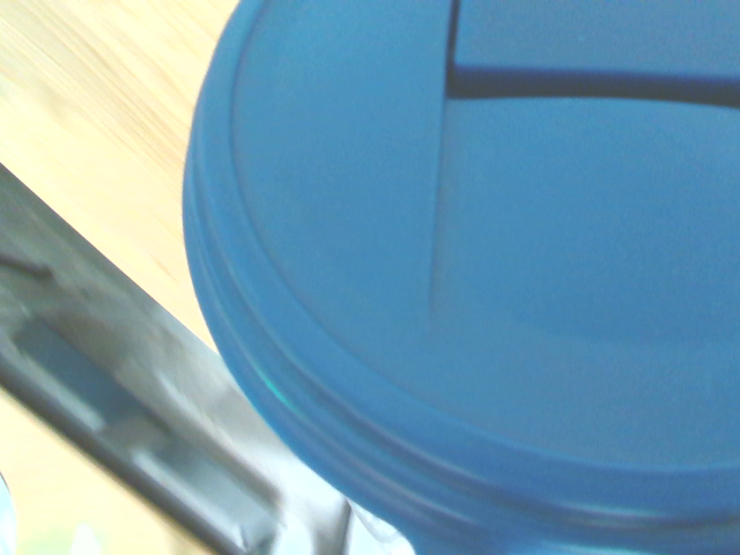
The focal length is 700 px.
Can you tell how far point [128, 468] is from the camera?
around 0.555 metres

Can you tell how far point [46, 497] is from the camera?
around 0.527 metres

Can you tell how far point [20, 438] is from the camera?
around 0.526 metres

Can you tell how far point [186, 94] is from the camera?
around 0.399 metres

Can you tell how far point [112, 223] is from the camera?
around 0.392 metres

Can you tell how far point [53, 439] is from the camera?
around 0.534 metres

